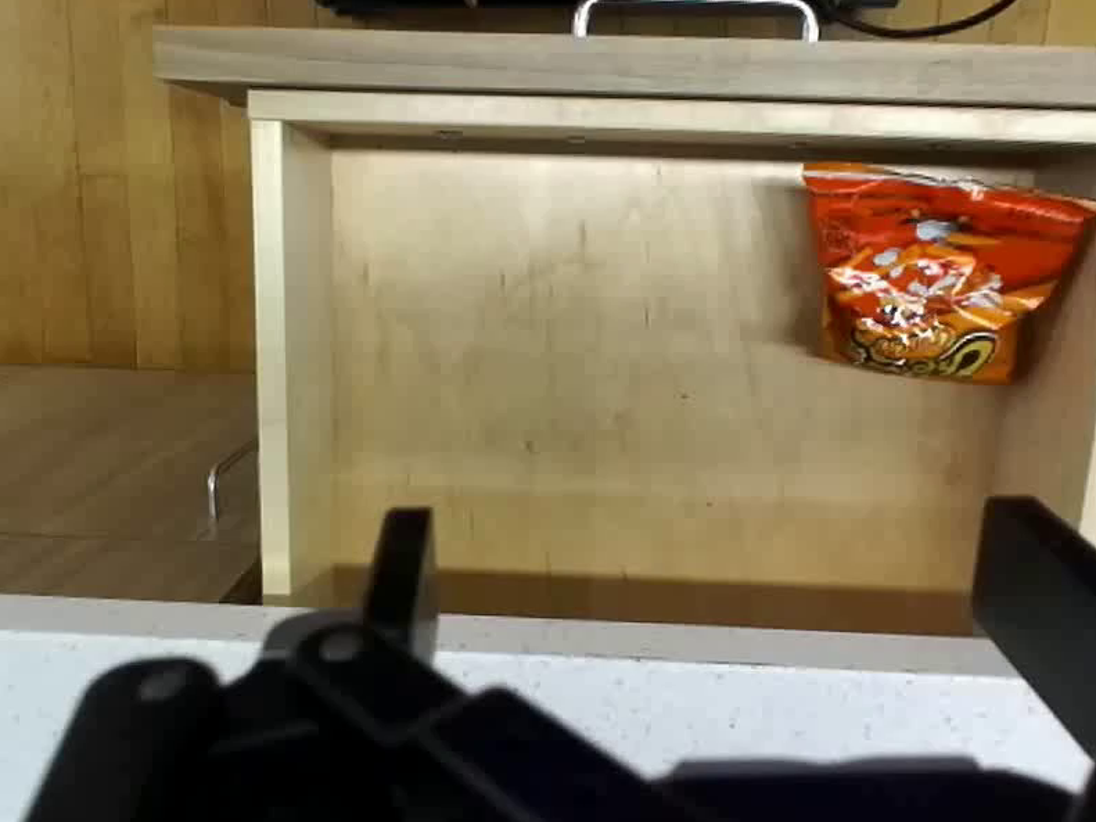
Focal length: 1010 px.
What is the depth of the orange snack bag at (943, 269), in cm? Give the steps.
True size ≈ 9.0 cm
Endpoints: (928, 376), (956, 180)
Apparent size = √((956 - 928)² + (376 - 180)²) = 198 px
Depth = focal length × true size / apparent size = 1010 × 9.0 / 198 = 45.9 cm
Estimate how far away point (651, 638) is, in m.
0.404
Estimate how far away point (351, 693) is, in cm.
10.3
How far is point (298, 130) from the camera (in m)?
0.437
